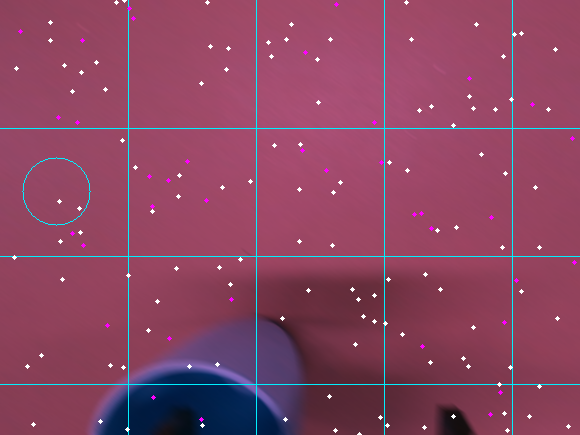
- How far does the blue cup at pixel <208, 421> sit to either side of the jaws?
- 2.3 inches left
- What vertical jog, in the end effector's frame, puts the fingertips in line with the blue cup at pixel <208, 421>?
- 1.0 inches down
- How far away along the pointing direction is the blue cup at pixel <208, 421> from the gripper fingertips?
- ~1.7 inches
